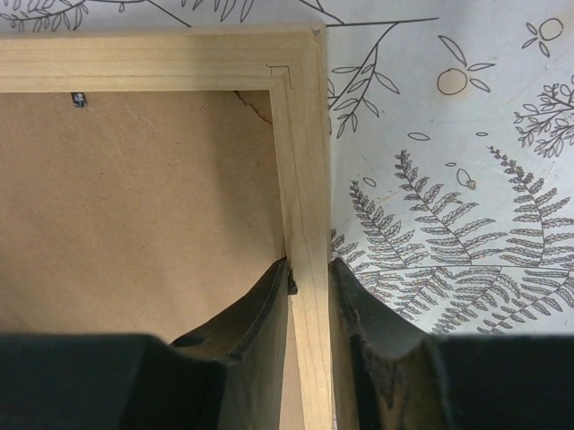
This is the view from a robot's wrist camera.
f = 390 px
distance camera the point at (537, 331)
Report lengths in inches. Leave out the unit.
6.3
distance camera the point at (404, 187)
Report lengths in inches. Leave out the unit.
5.3
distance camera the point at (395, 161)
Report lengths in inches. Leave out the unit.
5.1
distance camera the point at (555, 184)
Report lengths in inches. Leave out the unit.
4.9
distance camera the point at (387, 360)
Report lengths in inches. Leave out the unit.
1.7
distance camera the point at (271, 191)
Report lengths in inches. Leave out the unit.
5.5
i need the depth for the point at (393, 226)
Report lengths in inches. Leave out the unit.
5.7
